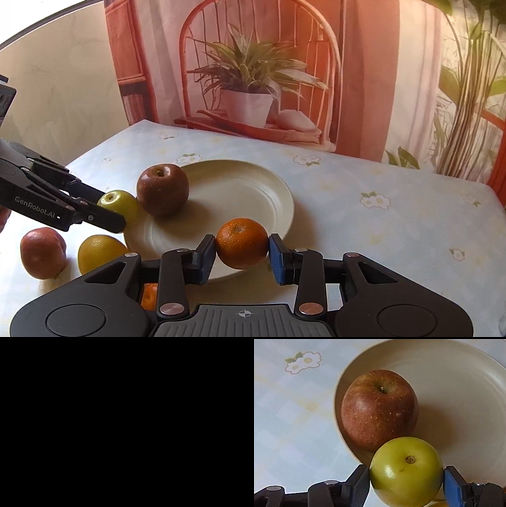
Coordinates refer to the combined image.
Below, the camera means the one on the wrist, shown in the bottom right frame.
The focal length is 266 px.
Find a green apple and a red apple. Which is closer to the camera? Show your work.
Green apple: pixel (407, 477), depth ≈ 13.0 cm
Red apple: pixel (379, 406), depth ≈ 18.5 cm
Depths: 13.0 < 18.5
Closer to the camera: green apple
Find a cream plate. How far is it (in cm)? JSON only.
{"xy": [481, 396], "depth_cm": 26.2}
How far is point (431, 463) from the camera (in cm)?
13.4
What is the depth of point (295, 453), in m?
0.208
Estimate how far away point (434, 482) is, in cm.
13.3
